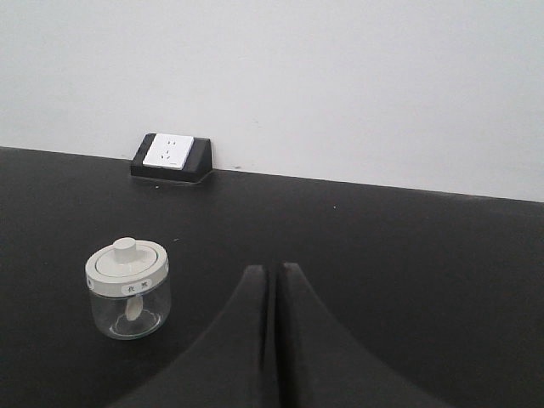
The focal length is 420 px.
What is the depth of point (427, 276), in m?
0.562
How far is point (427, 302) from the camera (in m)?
0.512
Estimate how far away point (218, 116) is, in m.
0.873
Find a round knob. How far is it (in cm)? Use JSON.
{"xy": [125, 252], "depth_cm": 42.2}
